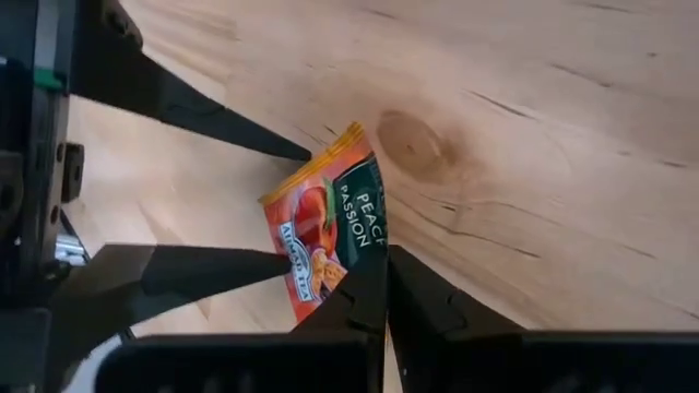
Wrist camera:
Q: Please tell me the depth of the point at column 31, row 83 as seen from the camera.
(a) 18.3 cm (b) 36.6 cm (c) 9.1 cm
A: (c)
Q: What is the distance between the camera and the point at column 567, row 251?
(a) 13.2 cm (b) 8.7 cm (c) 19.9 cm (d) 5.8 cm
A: (b)
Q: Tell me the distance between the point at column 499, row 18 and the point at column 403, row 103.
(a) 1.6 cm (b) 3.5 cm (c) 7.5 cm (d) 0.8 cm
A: (b)
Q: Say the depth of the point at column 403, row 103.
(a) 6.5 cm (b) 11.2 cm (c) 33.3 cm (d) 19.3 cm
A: (b)
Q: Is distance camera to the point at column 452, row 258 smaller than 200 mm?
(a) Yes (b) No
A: (a)
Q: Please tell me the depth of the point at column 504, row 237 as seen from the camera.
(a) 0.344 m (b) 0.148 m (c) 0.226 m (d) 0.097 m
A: (d)
